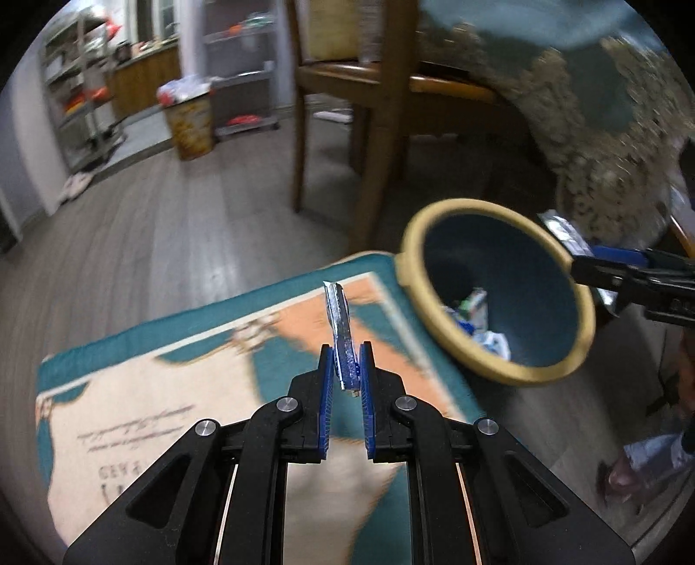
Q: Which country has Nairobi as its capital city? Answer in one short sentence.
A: Nairobi is the capital of Kenya.
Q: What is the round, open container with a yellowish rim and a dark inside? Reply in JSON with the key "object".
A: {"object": "trash bin"}
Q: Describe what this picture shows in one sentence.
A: A black gripper with blue-lined jaws holds a shiny silver wrapper above a mat, near an open bin on a grey wooden floor, with a chair and a cloth-covered table behind.
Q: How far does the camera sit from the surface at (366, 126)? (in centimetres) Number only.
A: 70.3
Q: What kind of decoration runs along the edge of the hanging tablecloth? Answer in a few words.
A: Ornate lace-like floral trim
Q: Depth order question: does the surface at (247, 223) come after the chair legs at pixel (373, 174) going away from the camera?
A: Yes.
